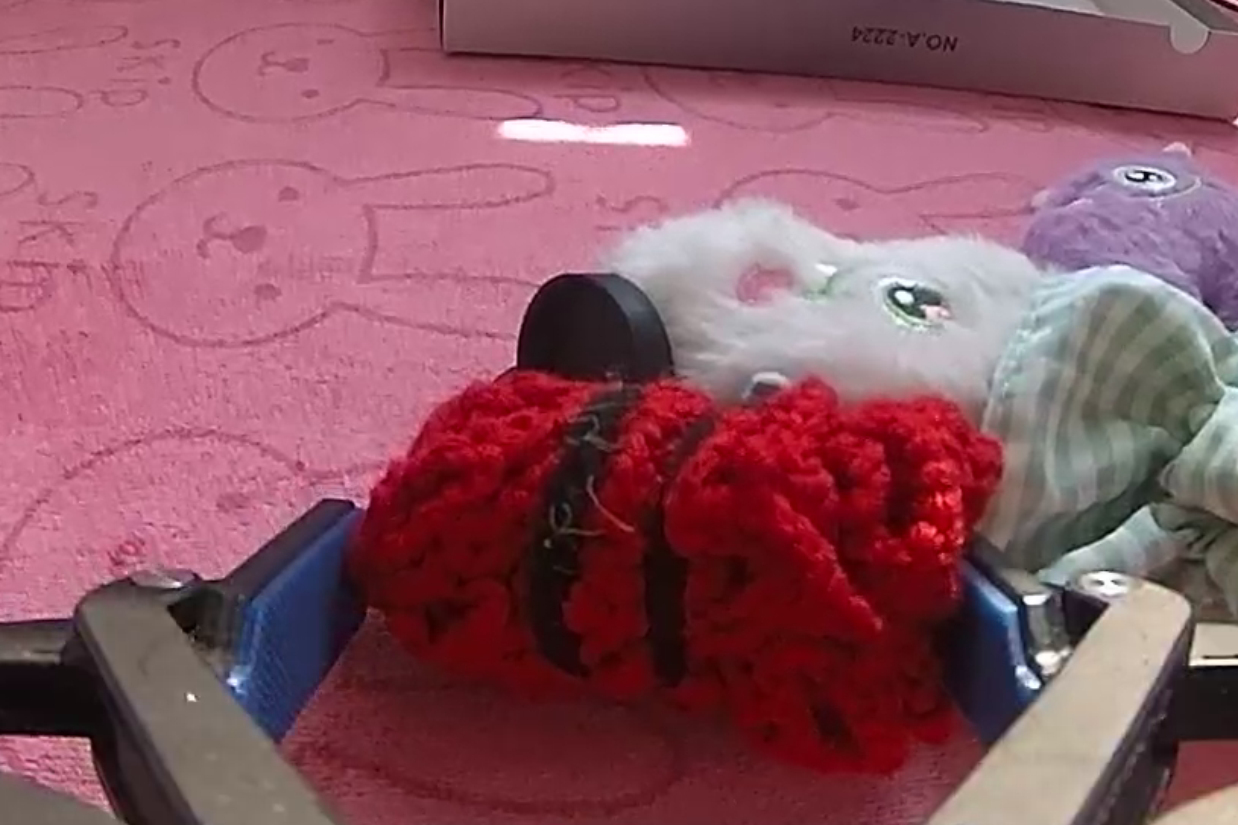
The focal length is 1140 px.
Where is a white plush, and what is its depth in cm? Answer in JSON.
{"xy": [837, 293], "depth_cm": 17.9}
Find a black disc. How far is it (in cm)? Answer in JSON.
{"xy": [594, 331], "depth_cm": 18.1}
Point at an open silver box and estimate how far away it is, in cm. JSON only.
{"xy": [837, 35], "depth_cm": 36.1}
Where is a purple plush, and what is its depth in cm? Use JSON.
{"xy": [1171, 233], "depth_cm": 22.7}
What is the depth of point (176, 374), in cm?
20.6
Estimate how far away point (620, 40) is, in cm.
35.6
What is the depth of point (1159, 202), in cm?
23.4
